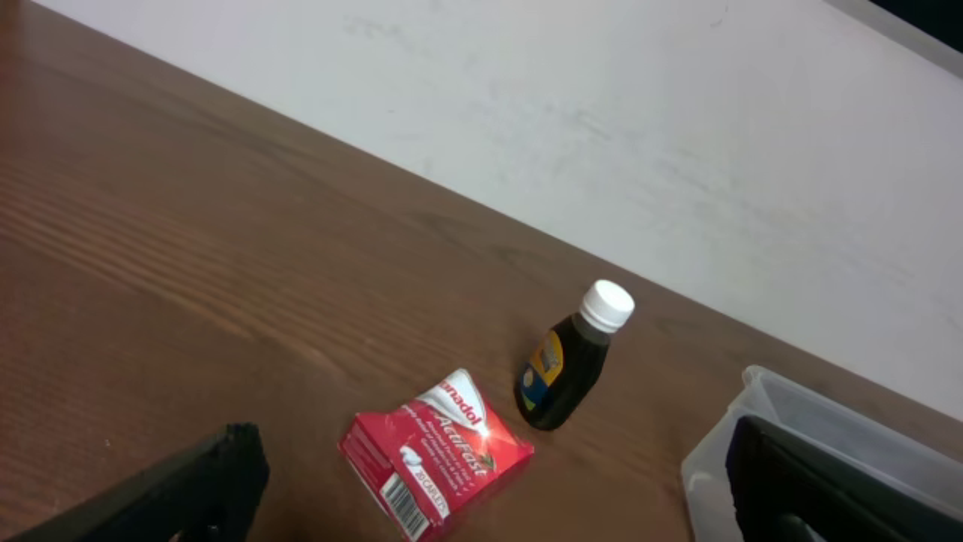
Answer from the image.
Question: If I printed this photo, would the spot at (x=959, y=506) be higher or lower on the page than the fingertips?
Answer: lower

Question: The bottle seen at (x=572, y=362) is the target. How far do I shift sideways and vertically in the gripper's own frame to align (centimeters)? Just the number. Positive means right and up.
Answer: (+5.7, -12.1)

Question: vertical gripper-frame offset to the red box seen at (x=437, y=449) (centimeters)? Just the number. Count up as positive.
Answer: -12.3

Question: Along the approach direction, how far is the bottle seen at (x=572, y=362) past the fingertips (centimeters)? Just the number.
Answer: 19.0

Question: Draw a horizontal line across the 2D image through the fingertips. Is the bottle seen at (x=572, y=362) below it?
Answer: no

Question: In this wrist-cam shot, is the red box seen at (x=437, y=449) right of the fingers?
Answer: no

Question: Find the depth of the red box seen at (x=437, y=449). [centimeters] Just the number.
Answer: 25.4

